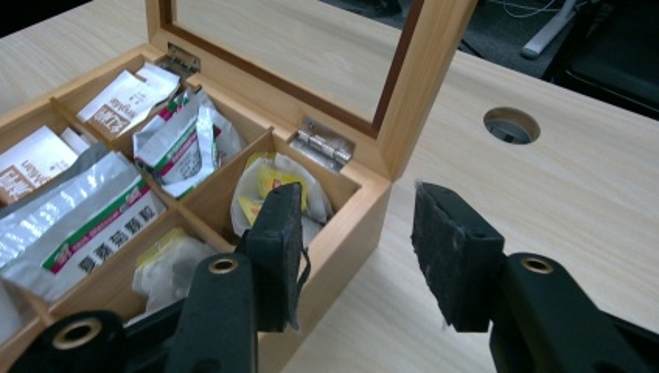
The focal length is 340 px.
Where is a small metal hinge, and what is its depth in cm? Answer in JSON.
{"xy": [319, 142], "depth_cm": 19.8}
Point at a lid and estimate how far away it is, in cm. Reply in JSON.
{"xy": [359, 70], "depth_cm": 36.3}
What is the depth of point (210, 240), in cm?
16.6
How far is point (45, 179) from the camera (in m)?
0.214
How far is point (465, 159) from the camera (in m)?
0.288
